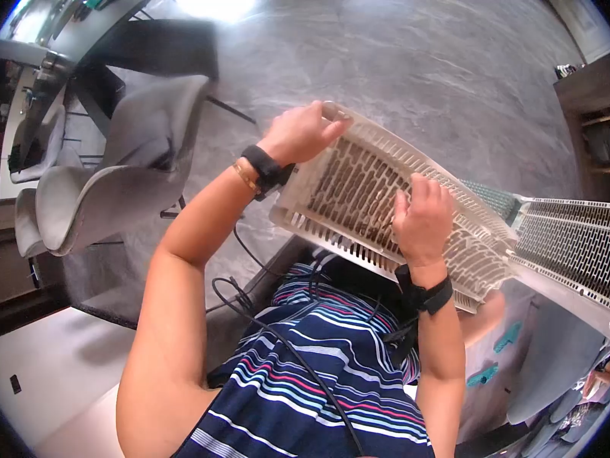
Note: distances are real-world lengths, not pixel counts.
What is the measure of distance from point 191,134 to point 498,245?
836mm

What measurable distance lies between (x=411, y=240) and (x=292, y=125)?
0.223m

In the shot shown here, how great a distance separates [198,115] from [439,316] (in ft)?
2.348

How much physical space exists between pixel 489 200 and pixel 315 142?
53.5 centimetres

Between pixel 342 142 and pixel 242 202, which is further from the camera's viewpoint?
pixel 342 142

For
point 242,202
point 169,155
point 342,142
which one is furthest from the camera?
point 169,155

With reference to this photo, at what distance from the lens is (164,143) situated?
0.499 metres

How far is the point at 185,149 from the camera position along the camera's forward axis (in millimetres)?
542

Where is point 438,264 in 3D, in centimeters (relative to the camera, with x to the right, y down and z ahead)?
(18.4, 5.1, 28.5)

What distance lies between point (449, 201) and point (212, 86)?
1.233m

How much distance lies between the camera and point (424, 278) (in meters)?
0.289

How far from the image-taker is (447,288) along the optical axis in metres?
0.278

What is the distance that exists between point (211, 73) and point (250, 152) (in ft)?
3.540

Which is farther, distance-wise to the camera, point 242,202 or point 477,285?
point 477,285

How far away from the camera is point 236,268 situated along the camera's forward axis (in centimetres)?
107.5

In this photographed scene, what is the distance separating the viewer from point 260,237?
104.5 centimetres

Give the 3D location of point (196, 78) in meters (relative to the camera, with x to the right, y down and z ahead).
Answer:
(-0.333, -0.451, 0.546)

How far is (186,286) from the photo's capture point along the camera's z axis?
0.232 metres

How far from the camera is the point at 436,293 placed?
0.274 meters

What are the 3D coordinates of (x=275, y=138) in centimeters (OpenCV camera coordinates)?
(-3.9, -11.9, 29.1)

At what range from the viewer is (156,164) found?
0.483 m

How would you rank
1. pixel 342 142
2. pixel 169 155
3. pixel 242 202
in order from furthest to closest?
pixel 169 155 → pixel 342 142 → pixel 242 202
